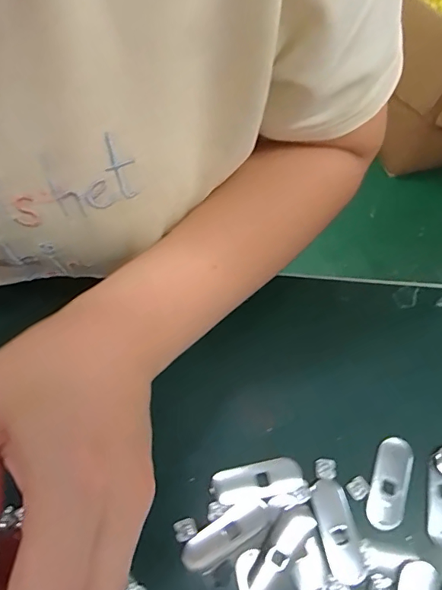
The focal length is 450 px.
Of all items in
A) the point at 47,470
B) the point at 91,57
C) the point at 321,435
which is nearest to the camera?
the point at 47,470

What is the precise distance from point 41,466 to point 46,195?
11.5 cm

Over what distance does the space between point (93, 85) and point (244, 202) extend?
10.9 cm

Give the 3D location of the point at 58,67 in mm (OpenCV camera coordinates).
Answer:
(-58, -82, 160)

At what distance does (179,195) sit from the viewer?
21.8 cm

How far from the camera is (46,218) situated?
0.668 ft

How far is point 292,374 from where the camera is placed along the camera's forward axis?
28.6 centimetres

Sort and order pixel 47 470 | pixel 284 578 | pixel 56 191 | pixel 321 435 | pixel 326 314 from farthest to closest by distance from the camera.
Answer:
pixel 326 314, pixel 321 435, pixel 284 578, pixel 56 191, pixel 47 470

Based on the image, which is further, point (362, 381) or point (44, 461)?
point (362, 381)

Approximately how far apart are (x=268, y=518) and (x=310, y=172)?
20.0cm

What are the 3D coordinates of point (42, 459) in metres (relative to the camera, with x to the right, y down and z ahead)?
(-0.054, 0.049, 0.133)

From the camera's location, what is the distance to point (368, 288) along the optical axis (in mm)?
319

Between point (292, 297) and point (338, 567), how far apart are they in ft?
0.519

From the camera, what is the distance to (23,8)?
0.146 meters

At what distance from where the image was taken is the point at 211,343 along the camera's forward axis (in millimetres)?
288

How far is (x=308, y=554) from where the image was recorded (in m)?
0.241

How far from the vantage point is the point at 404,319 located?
0.311 m

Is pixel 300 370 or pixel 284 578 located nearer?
pixel 284 578

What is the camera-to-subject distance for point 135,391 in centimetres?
17.4

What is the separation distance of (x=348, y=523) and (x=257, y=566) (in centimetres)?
5.6

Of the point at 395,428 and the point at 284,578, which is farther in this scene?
the point at 395,428

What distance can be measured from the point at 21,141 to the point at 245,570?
234mm

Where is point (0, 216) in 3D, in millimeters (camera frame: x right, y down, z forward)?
(-102, -36, 205)
